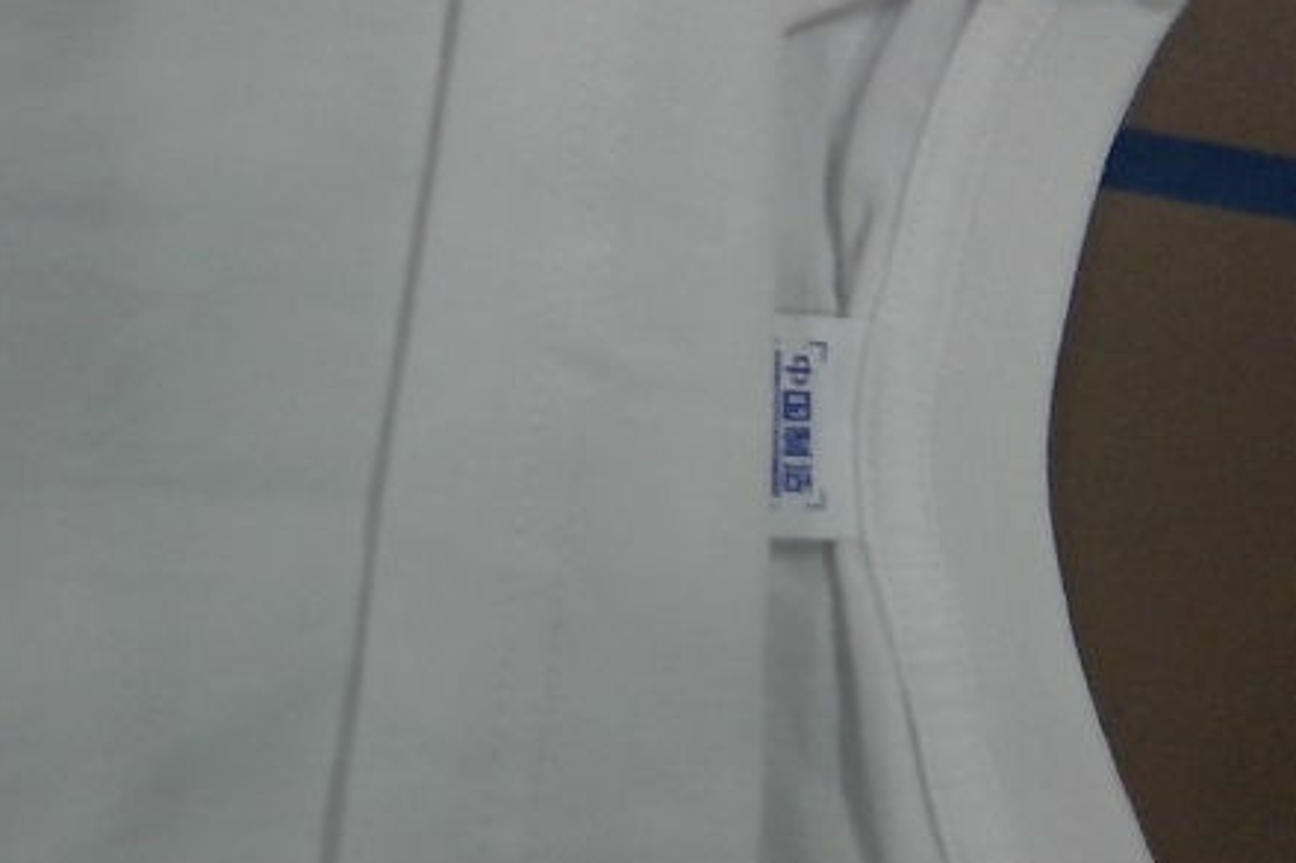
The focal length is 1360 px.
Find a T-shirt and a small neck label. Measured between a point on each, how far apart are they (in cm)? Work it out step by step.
T-shirt: pixel (319, 231), depth: about 16.9 cm
Small neck label: pixel (817, 349), depth: about 18.0 cm
Difference in the image plane: about 6.6 cm
Depth difference = 18.0 - 16.9 = 1.1 cm
Straight-line distance = sqrt(difference in the image plane^2 + depth difference^2) = sqrt(6.6^2 + 1.1^2) = 6.7 cm
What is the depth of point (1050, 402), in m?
0.19
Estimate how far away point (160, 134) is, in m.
0.17
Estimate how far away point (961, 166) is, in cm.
18.7
